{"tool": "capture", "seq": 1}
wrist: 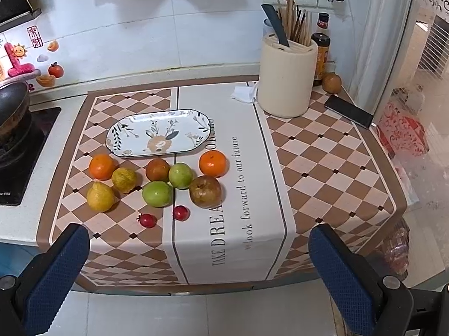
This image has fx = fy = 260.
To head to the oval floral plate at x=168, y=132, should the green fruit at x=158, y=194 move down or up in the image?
up
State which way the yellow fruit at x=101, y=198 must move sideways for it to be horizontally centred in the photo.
right
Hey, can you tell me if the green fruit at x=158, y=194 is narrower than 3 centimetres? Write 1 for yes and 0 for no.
0
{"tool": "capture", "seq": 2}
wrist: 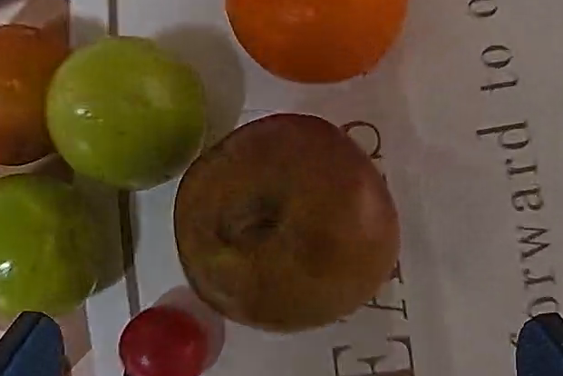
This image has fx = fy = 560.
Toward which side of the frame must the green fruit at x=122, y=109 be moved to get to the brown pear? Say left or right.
right
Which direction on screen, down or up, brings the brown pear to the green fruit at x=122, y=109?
up
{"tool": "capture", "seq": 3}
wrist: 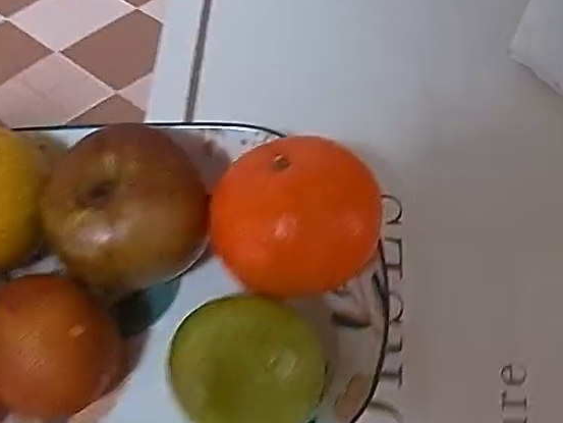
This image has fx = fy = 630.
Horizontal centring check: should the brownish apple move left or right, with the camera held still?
right
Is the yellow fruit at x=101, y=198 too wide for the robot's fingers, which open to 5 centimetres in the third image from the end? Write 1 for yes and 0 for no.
1
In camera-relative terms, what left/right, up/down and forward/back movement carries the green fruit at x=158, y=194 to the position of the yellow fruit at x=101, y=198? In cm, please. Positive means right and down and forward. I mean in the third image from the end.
[-12.1, +1.1, -0.5]
